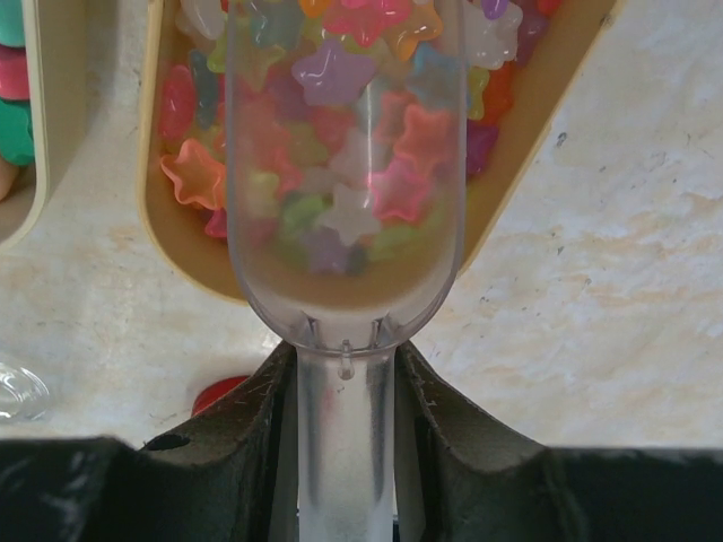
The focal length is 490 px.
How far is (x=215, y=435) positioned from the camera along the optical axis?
73 millimetres

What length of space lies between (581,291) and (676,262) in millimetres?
48

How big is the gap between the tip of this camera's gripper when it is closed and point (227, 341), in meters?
0.102

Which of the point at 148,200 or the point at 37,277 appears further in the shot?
the point at 37,277

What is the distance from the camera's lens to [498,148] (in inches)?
5.84

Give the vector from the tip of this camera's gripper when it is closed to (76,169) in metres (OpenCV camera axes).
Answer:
(-0.094, -0.056, 0.018)

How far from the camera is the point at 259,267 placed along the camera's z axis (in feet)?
0.382

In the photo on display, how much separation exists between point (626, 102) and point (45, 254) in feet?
0.740

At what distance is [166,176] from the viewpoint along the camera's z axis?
142 mm

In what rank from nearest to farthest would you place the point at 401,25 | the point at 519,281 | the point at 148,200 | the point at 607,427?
the point at 401,25 → the point at 148,200 → the point at 519,281 → the point at 607,427

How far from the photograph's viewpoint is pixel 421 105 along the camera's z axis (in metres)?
0.111

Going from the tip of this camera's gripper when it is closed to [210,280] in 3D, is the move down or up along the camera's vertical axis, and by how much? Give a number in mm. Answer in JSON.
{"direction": "up", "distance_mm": 19}

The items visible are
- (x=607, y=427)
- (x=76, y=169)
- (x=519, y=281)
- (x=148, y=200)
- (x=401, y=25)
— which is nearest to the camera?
(x=401, y=25)

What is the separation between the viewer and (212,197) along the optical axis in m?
0.152

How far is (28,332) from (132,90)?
125 mm

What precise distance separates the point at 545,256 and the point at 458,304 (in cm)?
4.5

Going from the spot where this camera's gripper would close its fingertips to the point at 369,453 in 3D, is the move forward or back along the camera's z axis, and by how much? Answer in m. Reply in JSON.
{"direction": "back", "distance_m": 0.027}

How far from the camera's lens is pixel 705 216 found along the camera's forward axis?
21.9cm

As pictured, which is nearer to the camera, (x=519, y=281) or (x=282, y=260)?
(x=282, y=260)

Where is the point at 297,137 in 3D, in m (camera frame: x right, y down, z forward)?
(-0.014, -0.030, 0.109)

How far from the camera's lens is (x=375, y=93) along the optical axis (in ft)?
0.350

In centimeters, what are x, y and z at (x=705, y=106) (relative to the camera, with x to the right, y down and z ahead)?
(13.0, -6.2, 18.3)

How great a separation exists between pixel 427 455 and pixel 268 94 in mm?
82

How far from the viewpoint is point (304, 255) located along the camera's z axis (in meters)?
0.114

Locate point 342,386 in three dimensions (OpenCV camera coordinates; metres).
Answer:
(-0.005, 0.028, 0.119)

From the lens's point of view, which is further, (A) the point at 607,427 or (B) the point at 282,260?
(A) the point at 607,427

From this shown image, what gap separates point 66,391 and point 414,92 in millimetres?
227
